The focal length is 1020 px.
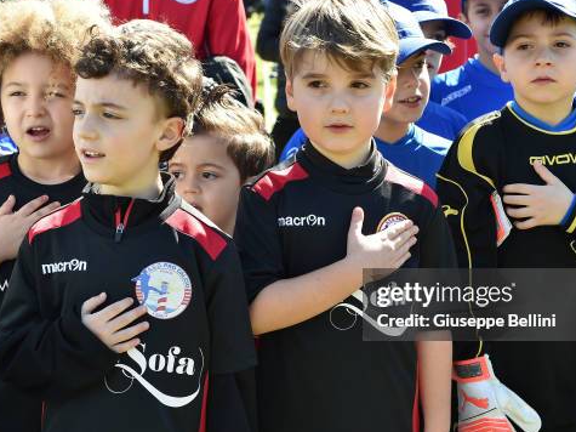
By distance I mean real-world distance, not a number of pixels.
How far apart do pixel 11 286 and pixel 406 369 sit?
124 cm

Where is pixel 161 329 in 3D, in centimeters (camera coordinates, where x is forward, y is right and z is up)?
(298, -37, -33)

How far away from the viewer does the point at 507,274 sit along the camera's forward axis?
3.65m

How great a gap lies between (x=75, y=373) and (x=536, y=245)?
1692 millimetres

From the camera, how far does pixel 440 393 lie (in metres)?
3.28

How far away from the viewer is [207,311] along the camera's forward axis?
9.98 feet

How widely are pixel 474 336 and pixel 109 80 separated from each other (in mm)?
1538

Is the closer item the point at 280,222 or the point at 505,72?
the point at 280,222

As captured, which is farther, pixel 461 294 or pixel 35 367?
pixel 461 294

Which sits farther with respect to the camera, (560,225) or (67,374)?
(560,225)

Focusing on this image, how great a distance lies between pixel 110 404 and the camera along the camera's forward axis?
2.92m

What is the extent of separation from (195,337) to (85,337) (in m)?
0.32

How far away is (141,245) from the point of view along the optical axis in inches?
118

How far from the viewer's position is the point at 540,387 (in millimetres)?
3618

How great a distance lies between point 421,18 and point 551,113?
113 centimetres

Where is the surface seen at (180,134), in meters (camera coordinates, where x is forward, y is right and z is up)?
(3.25, -0.34, 0.26)

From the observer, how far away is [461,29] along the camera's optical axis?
4.84 meters

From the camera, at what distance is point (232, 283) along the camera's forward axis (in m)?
3.04

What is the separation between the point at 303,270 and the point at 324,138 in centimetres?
42

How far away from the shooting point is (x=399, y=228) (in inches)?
126

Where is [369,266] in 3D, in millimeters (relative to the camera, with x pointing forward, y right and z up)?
(3114, 247, -153)
